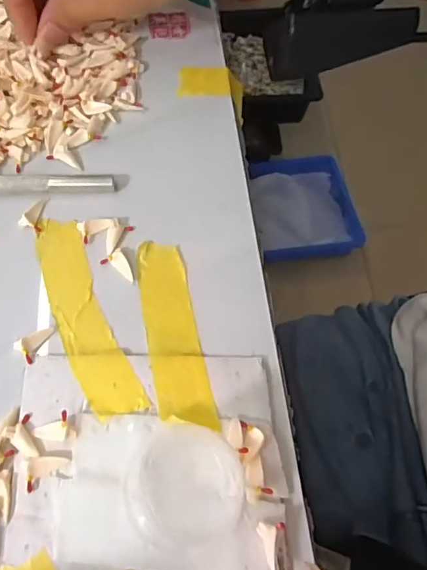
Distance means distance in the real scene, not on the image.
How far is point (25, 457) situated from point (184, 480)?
55mm

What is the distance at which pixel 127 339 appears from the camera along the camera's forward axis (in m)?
0.19

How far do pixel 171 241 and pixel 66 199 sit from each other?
2.06 inches

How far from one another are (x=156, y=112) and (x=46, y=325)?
0.404 feet

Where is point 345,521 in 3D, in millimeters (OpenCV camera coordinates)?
(80, 151, 340)

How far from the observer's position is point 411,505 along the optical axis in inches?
12.65

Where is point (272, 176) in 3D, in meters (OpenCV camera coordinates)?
(0.123, -0.248, 1.150)

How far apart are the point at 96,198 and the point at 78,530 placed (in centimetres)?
13.5

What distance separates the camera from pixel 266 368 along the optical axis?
19.0cm

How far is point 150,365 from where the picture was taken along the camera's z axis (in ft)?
0.60

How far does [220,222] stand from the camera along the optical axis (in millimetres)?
218

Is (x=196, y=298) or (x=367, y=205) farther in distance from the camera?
(x=367, y=205)

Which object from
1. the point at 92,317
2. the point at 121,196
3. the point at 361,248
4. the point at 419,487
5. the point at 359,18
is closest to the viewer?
the point at 92,317

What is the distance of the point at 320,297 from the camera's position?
1077 millimetres

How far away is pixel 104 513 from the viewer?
15.5cm

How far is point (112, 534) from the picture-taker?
0.15 metres

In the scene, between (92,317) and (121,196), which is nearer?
(92,317)

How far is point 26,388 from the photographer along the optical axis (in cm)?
17.3

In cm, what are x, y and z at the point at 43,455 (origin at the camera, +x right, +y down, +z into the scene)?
(-5.9, 5.9, 16.1)

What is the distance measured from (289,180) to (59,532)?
3.491ft

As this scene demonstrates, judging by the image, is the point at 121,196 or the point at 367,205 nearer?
the point at 121,196

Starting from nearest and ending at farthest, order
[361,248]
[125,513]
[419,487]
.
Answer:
[125,513], [419,487], [361,248]

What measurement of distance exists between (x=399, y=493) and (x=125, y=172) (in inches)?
10.12
